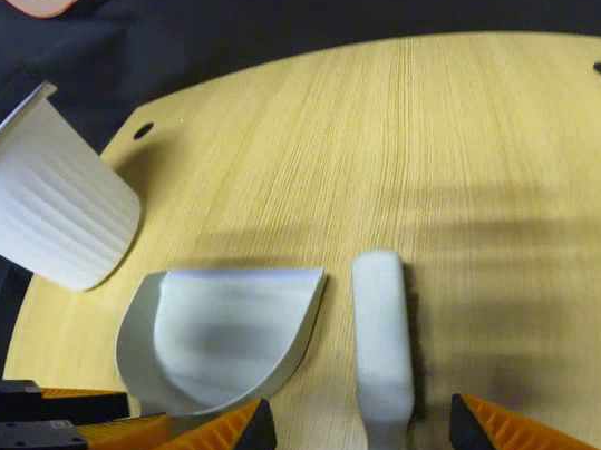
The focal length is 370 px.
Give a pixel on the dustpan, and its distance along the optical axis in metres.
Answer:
[216,331], 0.282 metres

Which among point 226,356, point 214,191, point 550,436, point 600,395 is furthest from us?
point 214,191

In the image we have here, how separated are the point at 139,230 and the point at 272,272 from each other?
232 mm

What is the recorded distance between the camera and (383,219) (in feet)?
0.96

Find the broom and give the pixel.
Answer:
[383, 365]

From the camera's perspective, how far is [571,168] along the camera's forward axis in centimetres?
24.8

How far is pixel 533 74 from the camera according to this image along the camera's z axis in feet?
1.10

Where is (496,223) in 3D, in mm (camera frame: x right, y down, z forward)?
(153, -4, 250)

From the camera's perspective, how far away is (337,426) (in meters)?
0.21

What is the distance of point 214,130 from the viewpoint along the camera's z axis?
49.7cm

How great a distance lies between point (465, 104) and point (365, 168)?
0.15 metres

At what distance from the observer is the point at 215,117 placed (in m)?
0.52

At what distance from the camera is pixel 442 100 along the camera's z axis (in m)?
0.36

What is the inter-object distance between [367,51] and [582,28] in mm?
359

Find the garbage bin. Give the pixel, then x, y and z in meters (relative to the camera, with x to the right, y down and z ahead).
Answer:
[49,194], at (-0.264, -0.042, 0.305)

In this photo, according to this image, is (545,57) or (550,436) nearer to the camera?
(550,436)

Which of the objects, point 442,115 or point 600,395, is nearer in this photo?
point 600,395

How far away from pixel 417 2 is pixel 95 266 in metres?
0.58

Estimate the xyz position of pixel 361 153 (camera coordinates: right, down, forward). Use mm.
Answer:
(61, -84, 352)

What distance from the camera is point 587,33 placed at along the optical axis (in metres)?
0.34
